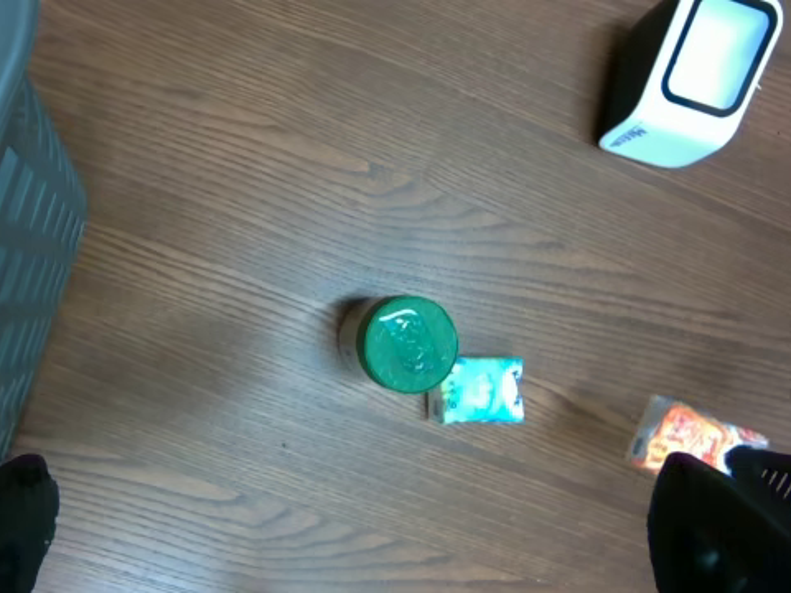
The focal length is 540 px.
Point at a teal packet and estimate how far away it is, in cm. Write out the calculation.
Pixel: (477, 396)
Edges: (475, 358), (475, 420)
Size in the image = 420 − 358 = 62 px
Actual size ≈ 4.8 cm
Depth = focal length × actual size / size in the image = 540 × 4.8 / 62 = 41.8 cm
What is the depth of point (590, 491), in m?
0.462
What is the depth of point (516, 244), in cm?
45.9
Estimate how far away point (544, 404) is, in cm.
45.8
